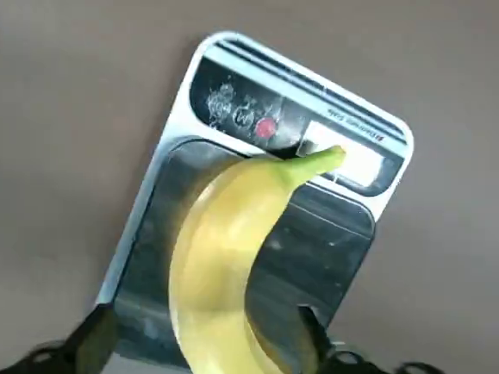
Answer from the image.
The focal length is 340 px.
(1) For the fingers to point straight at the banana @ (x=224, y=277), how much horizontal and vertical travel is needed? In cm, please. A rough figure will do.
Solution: Right by 1 cm, then up by 1 cm.
